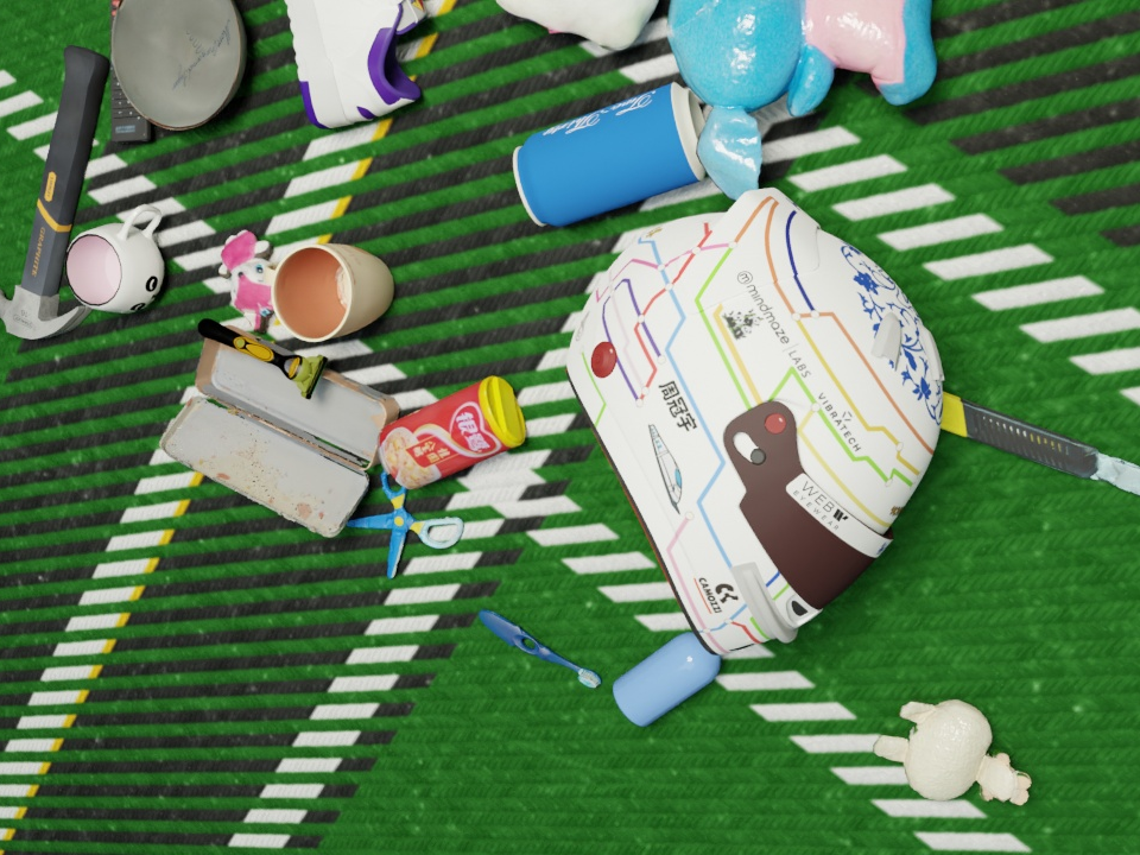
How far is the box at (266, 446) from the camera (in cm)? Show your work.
Edges: (187, 399), (370, 482)
True size across the line of sight ≈ 19.7 cm
Size in pixels = √((370 - 187)² + (482 - 399)²) = 201 px
Focal length ≈ 1090 px
Distance = focal length × true size / size in pixels = 1090 × 19.7 / 201 = 106.8 cm
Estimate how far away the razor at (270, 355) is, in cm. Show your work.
Edges: (199, 320), (319, 380)
True size across the line of sight ≈ 12.9 cm
Size in pixels = √((319 - 199)² + (380 - 320)²) = 134 px
Distance = focal length × true size / size in pixels = 1090 × 12.9 / 134 = 104.9 cm
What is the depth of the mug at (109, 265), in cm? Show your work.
Edges: (135, 208), (135, 312)
True size across the line of sight ≈ 10.4 cm
Size in pixels = 312 - 208 = 104 px
Distance = focal length × true size / size in pixels = 1090 × 10.4 / 104 = 109.0 cm
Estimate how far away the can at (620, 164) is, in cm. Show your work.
Edges: (517, 187), (705, 121)
True size across the line of sight ≈ 16.1 cm
Size in pixels = √((705 - 517)² + (187 - 121)²) = 199 px
Distance = focal length × true size / size in pixels = 1090 × 16.1 / 199 = 88.2 cm
